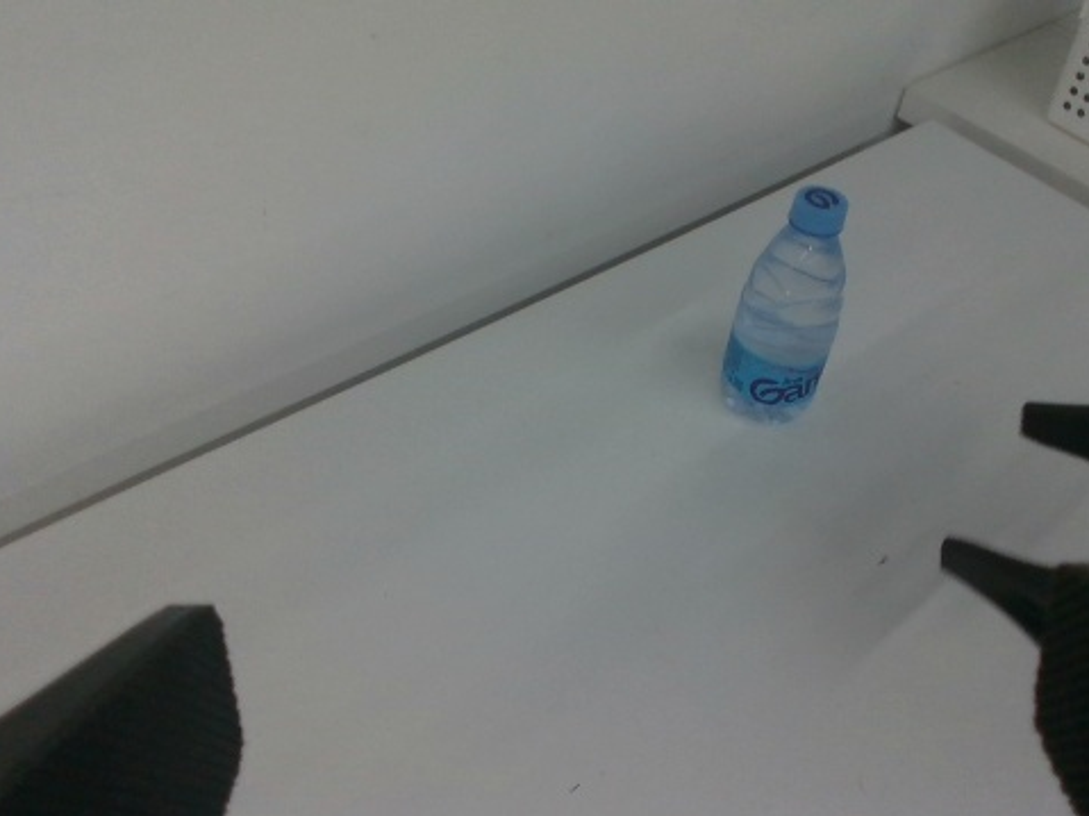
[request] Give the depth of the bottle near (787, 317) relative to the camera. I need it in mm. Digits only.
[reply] 620
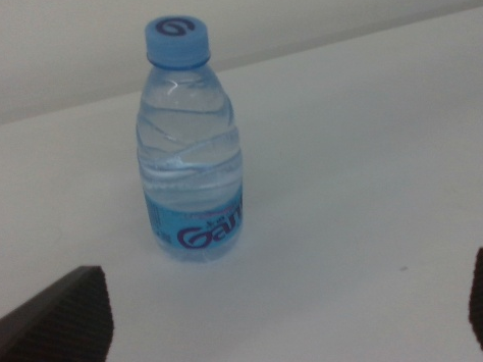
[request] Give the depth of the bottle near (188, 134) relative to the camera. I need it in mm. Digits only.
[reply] 256
